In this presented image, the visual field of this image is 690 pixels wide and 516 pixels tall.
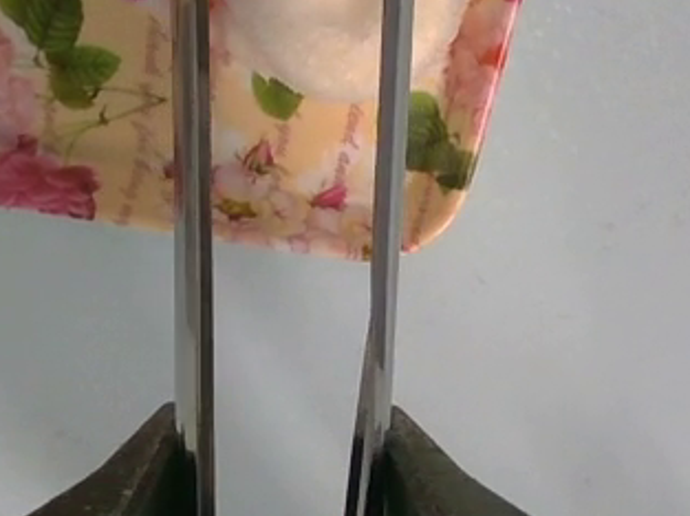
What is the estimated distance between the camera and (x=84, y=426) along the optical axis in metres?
0.257

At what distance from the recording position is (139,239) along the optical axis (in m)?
0.234

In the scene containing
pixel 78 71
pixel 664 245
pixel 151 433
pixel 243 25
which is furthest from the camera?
pixel 664 245

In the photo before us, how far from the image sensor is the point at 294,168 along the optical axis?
225 millimetres

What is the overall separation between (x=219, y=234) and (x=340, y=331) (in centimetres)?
5.1

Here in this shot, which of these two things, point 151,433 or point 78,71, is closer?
point 151,433

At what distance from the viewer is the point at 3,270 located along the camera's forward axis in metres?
0.236

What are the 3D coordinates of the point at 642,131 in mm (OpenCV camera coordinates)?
(75, -32, 227)

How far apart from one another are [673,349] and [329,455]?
0.106 metres

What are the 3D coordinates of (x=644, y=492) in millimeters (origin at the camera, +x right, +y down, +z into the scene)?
(95, 75, 275)

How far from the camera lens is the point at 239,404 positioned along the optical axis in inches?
10.11

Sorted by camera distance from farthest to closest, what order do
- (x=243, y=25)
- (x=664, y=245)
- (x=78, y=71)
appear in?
1. (x=664, y=245)
2. (x=78, y=71)
3. (x=243, y=25)

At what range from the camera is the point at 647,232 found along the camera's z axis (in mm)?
239

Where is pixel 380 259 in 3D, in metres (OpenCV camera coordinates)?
(0.009, 0.001, 0.225)

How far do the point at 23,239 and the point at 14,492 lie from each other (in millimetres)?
90

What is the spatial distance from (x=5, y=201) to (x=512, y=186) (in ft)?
0.426

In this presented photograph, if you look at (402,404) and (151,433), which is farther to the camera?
(402,404)

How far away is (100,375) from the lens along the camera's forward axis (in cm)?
25.1

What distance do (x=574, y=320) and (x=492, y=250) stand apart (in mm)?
33

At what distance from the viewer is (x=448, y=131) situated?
21.5cm

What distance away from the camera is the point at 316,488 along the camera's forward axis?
0.271 meters

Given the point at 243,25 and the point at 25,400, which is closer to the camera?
the point at 243,25

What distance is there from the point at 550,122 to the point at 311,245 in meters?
0.068
